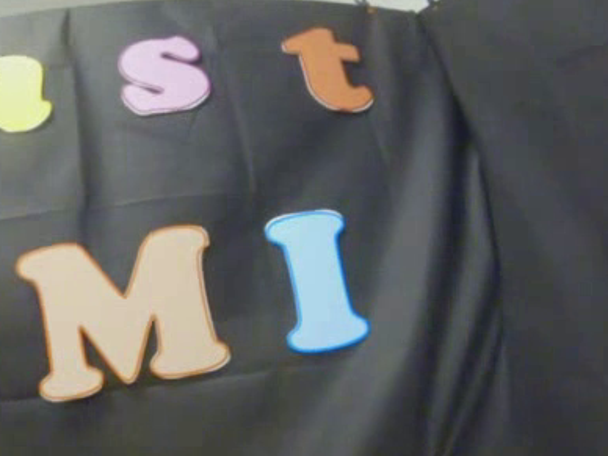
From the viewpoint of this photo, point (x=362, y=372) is 0.919 m away.
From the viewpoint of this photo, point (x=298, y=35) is 1.144 m away.
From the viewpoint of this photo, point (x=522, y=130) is 0.971 m away.
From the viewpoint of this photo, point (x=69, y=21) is 1.000 m away.
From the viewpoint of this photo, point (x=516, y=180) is 0.991 m away.
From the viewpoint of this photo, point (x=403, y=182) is 1.067 m away.
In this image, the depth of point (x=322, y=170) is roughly 1.033 m.
